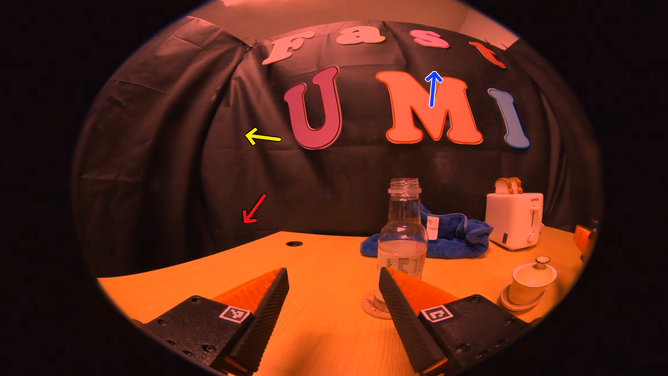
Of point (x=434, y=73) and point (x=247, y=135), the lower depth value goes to point (x=434, y=73).
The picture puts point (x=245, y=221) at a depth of 69.2 cm.
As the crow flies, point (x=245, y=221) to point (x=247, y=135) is 42.6 cm.
